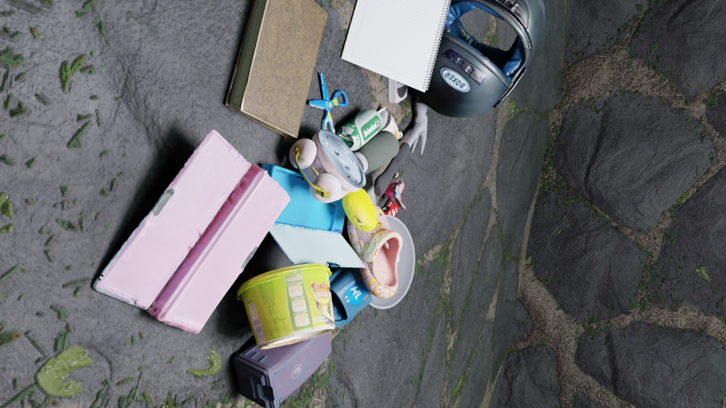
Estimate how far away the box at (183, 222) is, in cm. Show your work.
Edges: (256, 164), (144, 309)
Physical span ≈ 23.4 cm
Span in the image = √((256 − 144)² + (309 − 164)²) = 183 px
Focal length ≈ 520 px
Distance from the camera = focal length × physical span / span in the image = 520 × 23.4 / 183 = 66.5 cm
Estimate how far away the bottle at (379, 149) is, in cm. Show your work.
Edges: (361, 165), (396, 138)
Physical span ≈ 8.8 cm
Span in the image = √((396 − 361)² + (165 − 138)²) = 44 px
Distance from the camera = focal length × physical span / span in the image = 520 × 8.8 / 44 = 104.0 cm
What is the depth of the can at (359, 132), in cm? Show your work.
Edges: (344, 142), (379, 112)
Physical span ≈ 8.7 cm
Span in the image = √((379 − 344)² + (142 − 112)²) = 46 px
Distance from the camera = focal length × physical span / span in the image = 520 × 8.7 / 46 = 98.3 cm
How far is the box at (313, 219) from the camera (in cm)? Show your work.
Edges: (262, 164), (361, 267)
Physical span ≈ 24.1 cm
Span in the image = √((361 − 262)² + (267 − 164)²) = 143 px
Distance from the camera = focal length × physical span / span in the image = 520 × 24.1 / 143 = 87.6 cm
